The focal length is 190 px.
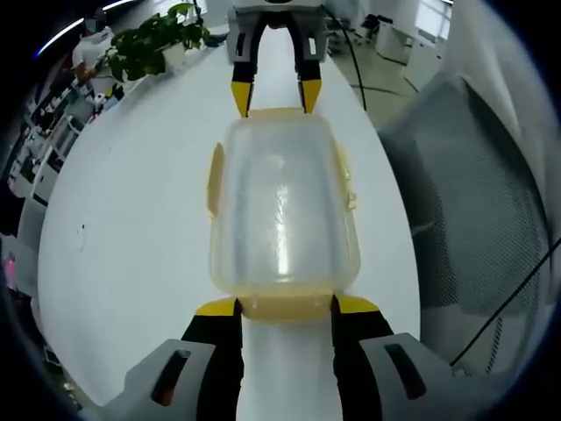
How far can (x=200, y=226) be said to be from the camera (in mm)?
209

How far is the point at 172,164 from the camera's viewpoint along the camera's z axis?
0.824 ft

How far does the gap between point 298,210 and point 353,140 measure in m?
0.150

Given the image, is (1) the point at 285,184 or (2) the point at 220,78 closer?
(1) the point at 285,184

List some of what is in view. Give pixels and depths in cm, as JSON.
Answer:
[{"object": "white desk", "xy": [139, 237], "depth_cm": 20.5}]

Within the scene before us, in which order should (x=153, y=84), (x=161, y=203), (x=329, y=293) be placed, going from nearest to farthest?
(x=329, y=293)
(x=161, y=203)
(x=153, y=84)

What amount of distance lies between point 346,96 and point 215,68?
14.95 inches

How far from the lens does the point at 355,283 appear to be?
0.586 ft

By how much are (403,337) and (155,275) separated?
0.832ft

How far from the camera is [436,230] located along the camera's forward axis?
19.1 cm

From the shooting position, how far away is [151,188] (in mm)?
236

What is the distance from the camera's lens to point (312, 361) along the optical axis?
147 millimetres

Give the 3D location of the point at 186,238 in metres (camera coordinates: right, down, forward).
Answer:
(-0.121, 0.033, 0.204)

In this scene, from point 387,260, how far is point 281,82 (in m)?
0.380

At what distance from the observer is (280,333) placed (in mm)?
161

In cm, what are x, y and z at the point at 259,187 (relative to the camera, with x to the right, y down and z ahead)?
(-3.0, -2.8, 21.6)

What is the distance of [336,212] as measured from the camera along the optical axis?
0.201 meters

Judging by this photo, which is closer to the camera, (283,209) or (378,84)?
(283,209)
